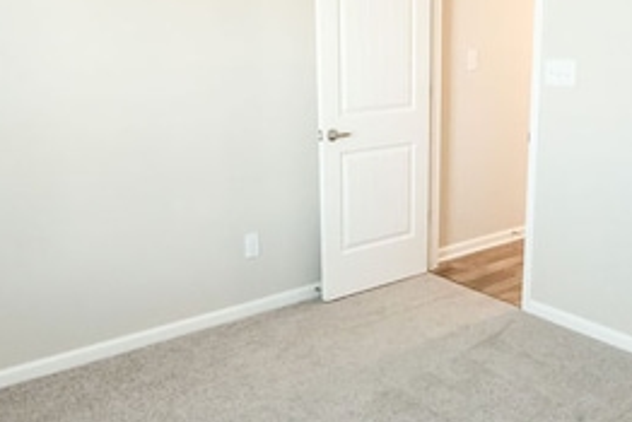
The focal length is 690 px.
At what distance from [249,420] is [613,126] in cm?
199

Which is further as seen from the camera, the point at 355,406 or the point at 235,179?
the point at 235,179

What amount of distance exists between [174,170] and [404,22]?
58.0 inches

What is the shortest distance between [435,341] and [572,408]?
76 cm

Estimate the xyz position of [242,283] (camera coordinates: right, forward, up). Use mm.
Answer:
(-370, 3562, -364)

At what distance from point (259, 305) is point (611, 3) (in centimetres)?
221

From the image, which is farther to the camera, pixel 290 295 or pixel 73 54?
pixel 290 295

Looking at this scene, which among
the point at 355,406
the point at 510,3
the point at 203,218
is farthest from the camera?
the point at 510,3

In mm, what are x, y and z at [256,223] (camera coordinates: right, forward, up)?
(-294, 3526, -56)

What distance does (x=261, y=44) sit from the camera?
3.32 m

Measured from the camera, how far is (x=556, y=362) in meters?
3.02

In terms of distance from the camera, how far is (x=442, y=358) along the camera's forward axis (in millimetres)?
3098

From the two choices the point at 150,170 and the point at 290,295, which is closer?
the point at 150,170

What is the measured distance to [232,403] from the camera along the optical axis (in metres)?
2.78

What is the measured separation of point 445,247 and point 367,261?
755 millimetres

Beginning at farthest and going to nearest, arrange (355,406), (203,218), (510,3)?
(510,3)
(203,218)
(355,406)

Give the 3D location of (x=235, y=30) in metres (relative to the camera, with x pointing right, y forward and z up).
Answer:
(-0.37, 3.22, 0.85)

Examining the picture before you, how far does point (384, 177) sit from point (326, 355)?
1.13 metres

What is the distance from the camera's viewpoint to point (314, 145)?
3624 mm

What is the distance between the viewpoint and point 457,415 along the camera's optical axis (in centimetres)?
264

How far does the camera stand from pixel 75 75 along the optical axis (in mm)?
2852

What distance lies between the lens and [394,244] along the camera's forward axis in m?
3.97

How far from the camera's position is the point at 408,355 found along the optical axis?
123 inches
